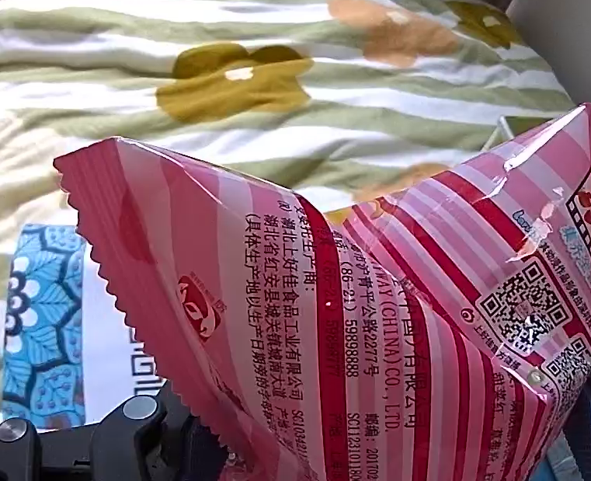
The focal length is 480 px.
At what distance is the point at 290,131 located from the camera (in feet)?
2.471

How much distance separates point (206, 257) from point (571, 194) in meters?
0.071

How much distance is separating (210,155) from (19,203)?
1.006ft

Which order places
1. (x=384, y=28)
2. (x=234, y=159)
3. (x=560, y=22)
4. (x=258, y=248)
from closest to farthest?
(x=258, y=248)
(x=234, y=159)
(x=384, y=28)
(x=560, y=22)

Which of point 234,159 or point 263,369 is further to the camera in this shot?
point 234,159

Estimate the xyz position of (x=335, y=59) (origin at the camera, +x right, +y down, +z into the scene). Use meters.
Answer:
(0.073, -0.362, 0.913)

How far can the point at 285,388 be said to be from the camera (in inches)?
2.94

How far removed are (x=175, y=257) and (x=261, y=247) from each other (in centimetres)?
1.4

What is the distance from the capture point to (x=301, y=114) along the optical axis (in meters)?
0.786

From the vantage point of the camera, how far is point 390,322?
72 millimetres

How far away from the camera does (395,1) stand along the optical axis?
3.705ft

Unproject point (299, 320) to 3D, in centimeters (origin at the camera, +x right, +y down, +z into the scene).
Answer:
(0.0, 1.2, 7.2)

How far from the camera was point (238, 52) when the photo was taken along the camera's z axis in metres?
0.856

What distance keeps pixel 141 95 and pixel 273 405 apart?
792 millimetres

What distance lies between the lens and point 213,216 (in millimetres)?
70

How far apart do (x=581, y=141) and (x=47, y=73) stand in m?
0.902

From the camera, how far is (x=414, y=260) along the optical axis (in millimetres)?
84

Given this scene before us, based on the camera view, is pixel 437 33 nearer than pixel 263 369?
No

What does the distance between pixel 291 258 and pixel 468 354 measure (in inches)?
1.30

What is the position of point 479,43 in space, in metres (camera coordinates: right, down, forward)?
(0.446, -0.491, 1.055)

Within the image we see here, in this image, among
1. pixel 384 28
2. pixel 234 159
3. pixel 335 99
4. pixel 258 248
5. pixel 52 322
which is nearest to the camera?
pixel 258 248

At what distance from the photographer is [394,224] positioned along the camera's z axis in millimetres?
89

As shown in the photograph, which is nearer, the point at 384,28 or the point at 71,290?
the point at 71,290
